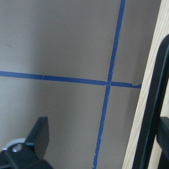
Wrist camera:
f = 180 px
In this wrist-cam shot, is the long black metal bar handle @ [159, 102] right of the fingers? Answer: Yes.
